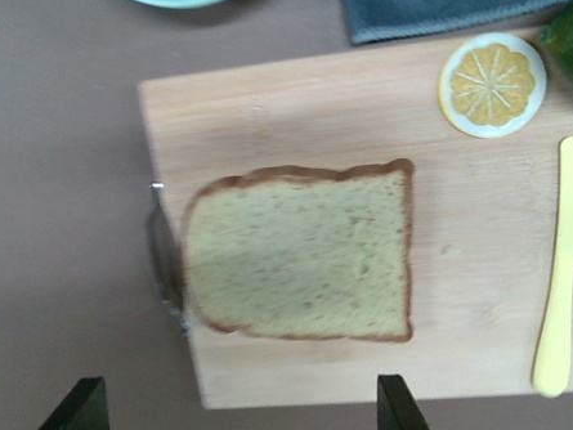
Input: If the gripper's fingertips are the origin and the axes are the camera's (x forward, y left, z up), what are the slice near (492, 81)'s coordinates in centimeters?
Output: (11.5, -13.3, 12.9)
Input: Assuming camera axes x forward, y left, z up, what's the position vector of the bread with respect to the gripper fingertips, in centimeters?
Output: (14.7, -2.2, 3.1)
